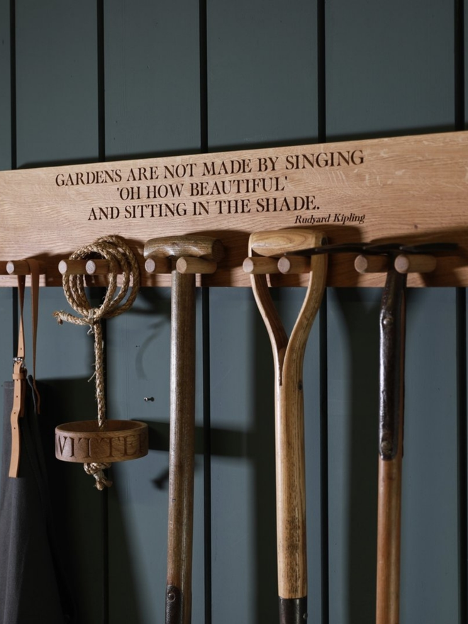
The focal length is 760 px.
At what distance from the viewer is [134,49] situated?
125 centimetres

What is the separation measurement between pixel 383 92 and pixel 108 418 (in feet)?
2.25

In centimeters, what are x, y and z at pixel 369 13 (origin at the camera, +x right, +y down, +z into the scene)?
(20, -43, 110)

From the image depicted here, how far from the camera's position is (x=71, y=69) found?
51.0 inches

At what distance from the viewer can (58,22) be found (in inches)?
51.2

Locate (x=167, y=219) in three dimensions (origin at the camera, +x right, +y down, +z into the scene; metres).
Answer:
(-0.11, -0.15, 1.20)

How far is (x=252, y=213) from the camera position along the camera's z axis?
1151 mm

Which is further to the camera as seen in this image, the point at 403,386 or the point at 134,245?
the point at 134,245

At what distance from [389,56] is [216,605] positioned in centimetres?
88

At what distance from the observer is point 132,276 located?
3.97ft

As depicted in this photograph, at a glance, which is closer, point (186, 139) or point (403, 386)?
point (403, 386)

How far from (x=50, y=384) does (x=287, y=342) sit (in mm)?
472

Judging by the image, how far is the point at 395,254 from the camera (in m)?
1.01

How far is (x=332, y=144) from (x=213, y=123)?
21cm

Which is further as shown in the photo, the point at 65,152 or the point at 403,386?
the point at 65,152

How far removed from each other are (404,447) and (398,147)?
1.41ft

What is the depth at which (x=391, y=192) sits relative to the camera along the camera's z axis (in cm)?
107

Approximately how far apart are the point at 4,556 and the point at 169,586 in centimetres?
31

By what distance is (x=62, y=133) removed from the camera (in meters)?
1.31

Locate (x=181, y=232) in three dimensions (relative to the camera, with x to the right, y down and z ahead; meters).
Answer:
(-0.08, -0.13, 1.19)

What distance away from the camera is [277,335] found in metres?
1.08
